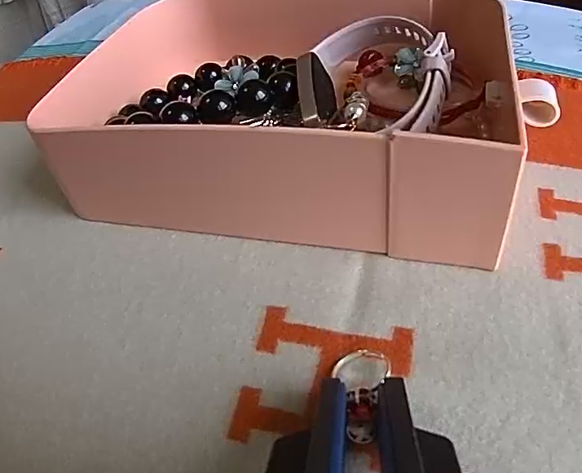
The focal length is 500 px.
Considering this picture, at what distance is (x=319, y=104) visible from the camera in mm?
179

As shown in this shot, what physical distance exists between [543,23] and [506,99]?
19.3 cm

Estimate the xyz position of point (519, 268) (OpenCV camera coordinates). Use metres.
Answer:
(0.073, 0.010, 0.148)

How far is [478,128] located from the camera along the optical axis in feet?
0.60

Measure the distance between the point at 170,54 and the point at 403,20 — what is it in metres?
0.13

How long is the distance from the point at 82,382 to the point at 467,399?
11.6 centimetres

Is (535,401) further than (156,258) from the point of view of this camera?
No

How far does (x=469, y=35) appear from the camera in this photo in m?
0.20

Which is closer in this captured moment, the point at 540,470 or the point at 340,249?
the point at 540,470

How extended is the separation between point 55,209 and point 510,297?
0.610ft

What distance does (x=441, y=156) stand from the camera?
4.87 inches

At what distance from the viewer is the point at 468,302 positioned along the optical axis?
0.469ft

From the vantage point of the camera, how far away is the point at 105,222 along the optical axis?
19.2cm

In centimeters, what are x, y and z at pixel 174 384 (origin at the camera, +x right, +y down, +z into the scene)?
(-3.5, 4.3, 13.9)

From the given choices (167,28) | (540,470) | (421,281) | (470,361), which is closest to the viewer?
(540,470)

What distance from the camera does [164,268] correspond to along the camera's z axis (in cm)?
17.0

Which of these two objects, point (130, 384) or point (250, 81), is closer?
point (130, 384)

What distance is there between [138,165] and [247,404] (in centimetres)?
8.5

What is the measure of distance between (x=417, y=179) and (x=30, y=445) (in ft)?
0.46

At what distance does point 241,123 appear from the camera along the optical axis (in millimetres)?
185

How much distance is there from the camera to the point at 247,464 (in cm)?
12.0

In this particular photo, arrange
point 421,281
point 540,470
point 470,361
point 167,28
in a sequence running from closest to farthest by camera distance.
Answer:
1. point 540,470
2. point 470,361
3. point 421,281
4. point 167,28

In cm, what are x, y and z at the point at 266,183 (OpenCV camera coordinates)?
(-0.8, -1.6, 15.2)
